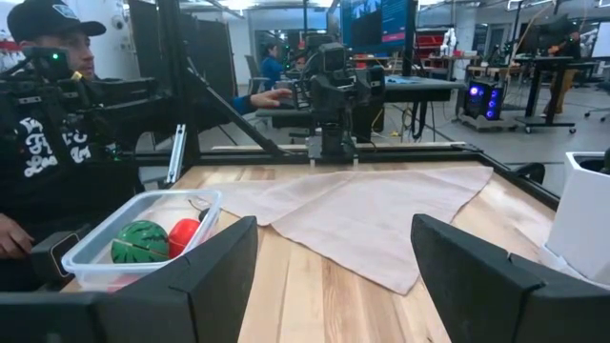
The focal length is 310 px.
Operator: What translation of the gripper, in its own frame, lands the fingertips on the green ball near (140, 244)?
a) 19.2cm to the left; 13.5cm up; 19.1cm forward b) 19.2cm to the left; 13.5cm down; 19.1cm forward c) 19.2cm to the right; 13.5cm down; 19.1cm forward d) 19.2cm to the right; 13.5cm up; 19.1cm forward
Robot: b
